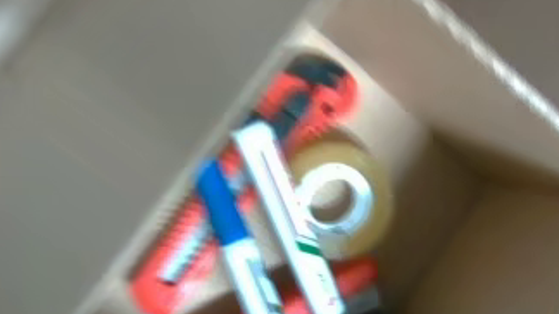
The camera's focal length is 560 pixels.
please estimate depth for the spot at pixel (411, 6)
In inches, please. 7.2in
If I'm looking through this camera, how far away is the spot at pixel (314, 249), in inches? 10.0in
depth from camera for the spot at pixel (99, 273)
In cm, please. 16.5cm
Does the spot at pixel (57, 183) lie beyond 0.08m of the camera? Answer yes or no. yes
